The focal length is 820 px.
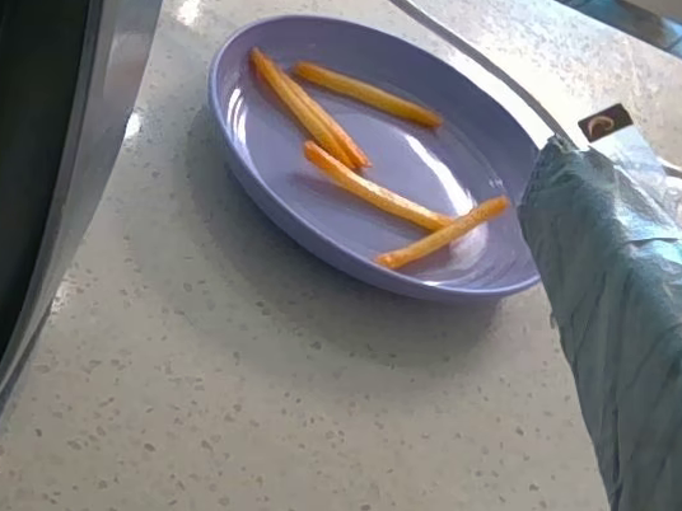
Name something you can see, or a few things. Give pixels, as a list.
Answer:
- curved silver handle strip [99, 60]

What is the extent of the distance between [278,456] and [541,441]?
128 mm

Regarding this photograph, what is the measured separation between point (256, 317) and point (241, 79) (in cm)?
15.6

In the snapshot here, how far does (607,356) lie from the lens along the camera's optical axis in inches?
4.49

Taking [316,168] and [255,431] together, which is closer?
[255,431]

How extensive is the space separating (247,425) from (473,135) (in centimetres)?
26.3

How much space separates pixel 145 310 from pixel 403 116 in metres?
0.232

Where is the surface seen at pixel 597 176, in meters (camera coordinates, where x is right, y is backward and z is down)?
(0.036, -0.127, -0.012)

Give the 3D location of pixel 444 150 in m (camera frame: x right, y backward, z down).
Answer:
(0.057, -0.497, -0.062)

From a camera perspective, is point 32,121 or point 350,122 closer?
point 32,121

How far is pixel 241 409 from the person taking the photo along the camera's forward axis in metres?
0.318

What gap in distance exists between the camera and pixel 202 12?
48.5 centimetres

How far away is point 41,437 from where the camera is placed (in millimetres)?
273

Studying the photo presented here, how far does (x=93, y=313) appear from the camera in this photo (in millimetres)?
314

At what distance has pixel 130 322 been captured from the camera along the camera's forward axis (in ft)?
1.047

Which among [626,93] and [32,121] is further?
[626,93]

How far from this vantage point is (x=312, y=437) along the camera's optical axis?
1.066 ft

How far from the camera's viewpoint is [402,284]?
1.230 feet
